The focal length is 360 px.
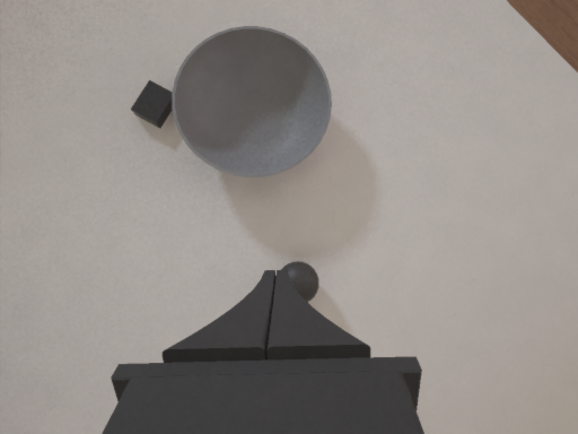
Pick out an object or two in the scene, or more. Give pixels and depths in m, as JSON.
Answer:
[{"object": "ball", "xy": [303, 279], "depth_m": 0.342}, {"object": "block", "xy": [154, 104], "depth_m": 0.381}, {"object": "bowl", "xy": [252, 102], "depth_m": 0.402}]

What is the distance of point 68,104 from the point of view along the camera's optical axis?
0.392 m

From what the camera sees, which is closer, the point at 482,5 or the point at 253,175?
the point at 253,175

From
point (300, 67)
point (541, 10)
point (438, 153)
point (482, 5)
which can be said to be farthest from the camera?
point (541, 10)

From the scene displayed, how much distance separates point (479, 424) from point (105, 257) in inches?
16.79

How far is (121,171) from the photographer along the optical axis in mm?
386

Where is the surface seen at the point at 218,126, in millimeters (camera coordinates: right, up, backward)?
(-77, 99, -395)

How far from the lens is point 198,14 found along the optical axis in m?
0.415

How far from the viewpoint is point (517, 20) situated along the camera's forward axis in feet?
1.450

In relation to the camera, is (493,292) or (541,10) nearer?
(493,292)

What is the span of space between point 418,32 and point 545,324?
0.363 metres

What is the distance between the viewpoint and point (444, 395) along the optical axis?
0.379 m

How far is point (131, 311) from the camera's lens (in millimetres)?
369

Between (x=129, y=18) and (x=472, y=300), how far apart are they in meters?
0.495

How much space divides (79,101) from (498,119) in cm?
47.5

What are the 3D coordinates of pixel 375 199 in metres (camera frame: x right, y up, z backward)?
(0.096, 0.019, -0.401)

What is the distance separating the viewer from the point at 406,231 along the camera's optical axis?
39.9cm

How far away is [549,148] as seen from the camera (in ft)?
1.388
